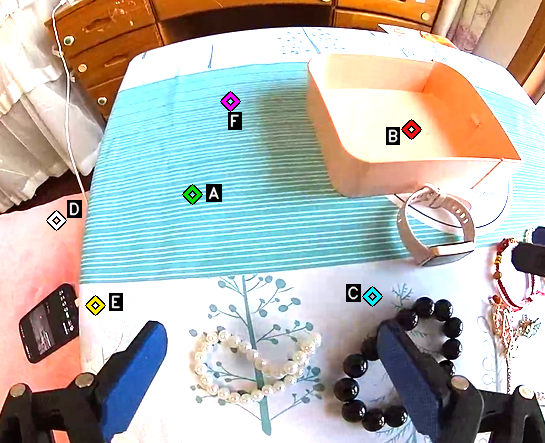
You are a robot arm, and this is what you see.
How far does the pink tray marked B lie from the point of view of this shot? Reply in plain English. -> About 0.224 meters from the camera.
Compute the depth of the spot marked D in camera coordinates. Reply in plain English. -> Roughly 0.357 meters from the viewpoint.
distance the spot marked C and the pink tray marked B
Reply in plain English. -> It comes to 0.165 meters.
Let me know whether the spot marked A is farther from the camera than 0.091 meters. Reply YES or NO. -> YES
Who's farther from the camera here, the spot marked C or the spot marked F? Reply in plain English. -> The spot marked F is further away.
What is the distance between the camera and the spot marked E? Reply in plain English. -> Estimated at 0.166 meters.
